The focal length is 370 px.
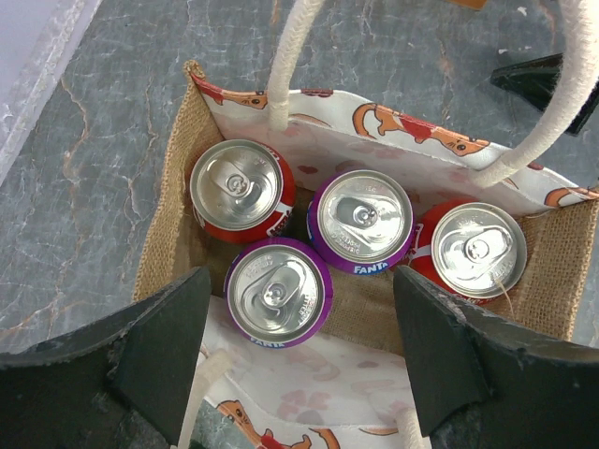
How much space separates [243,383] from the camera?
191 mm

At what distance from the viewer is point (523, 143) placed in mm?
154

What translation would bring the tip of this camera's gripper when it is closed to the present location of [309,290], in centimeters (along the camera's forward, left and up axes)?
(5.2, -0.5, -1.7)

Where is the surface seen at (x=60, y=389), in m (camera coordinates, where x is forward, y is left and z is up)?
(0.058, 0.039, -0.026)

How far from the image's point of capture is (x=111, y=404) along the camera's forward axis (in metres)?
0.073

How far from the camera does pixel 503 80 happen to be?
290 millimetres

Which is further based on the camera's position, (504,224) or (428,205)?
(428,205)

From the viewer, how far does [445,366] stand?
0.092m

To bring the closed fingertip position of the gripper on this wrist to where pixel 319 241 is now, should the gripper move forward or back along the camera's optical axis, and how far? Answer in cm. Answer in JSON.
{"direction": "forward", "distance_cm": 5.9}

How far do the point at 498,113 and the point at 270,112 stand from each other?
0.248m

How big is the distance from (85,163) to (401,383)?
1.057ft

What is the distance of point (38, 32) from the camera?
0.316 metres

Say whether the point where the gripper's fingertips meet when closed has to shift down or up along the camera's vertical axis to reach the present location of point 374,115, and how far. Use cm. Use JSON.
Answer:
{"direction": "up", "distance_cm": 7.3}

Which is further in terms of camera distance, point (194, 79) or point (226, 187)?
point (226, 187)

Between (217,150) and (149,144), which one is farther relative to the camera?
(149,144)

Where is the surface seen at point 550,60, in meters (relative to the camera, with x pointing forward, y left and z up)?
(0.248, -0.168, 0.112)

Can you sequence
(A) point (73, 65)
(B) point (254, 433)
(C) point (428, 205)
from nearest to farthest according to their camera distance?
(B) point (254, 433) → (C) point (428, 205) → (A) point (73, 65)

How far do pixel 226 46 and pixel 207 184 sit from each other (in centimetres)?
20.1

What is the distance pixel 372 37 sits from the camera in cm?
34.4

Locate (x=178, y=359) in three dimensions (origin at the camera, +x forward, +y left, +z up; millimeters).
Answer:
(110, 39, -41)

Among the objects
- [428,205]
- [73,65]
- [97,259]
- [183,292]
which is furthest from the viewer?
[73,65]

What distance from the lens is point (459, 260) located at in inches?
7.85

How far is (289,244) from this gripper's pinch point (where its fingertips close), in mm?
58

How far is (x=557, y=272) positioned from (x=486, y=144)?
0.236ft

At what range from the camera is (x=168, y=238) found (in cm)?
18.6

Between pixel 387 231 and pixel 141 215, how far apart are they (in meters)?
0.227

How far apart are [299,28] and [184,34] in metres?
0.261
